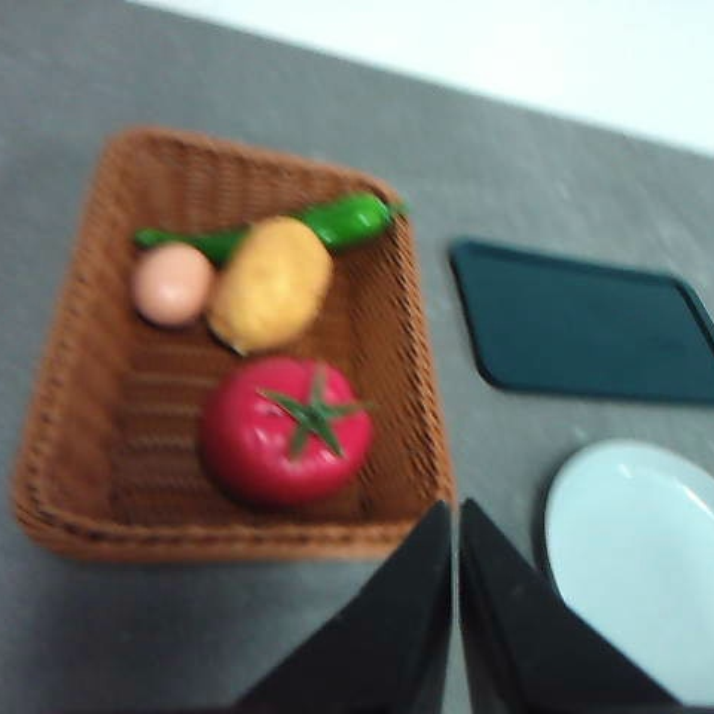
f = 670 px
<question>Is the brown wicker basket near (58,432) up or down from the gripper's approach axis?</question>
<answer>down</answer>
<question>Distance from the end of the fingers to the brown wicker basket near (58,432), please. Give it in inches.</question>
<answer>9.7 in</answer>
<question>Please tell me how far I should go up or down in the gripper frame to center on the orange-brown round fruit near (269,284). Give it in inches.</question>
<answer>1.0 in down</answer>
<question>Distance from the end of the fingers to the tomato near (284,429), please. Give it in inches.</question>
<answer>8.6 in</answer>
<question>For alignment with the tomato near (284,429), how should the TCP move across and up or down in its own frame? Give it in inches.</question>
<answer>3.3 in left; 2.9 in down</answer>
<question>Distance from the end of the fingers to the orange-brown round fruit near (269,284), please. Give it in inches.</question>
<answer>11.4 in</answer>
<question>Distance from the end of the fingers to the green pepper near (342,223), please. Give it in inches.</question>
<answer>14.3 in</answer>
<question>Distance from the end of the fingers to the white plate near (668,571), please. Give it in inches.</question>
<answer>14.9 in</answer>
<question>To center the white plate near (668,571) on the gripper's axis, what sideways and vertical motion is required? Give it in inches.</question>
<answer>5.6 in right; 8.8 in down</answer>
